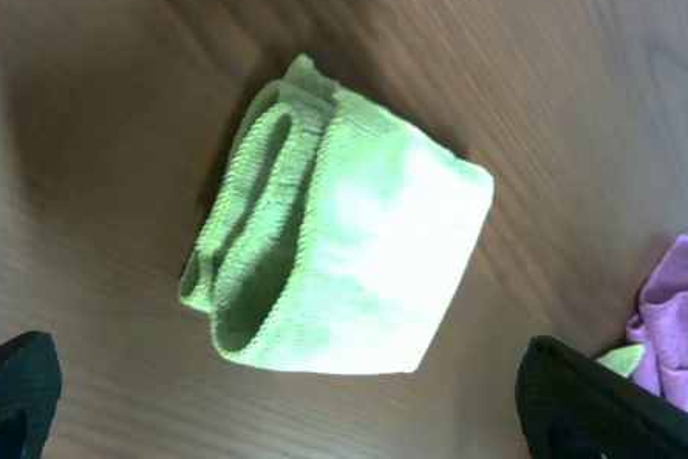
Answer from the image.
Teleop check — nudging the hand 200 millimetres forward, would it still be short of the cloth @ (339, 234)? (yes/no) no
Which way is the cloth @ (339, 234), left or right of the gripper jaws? right
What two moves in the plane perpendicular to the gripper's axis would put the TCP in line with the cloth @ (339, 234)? 22 millimetres to the right; 30 millimetres down
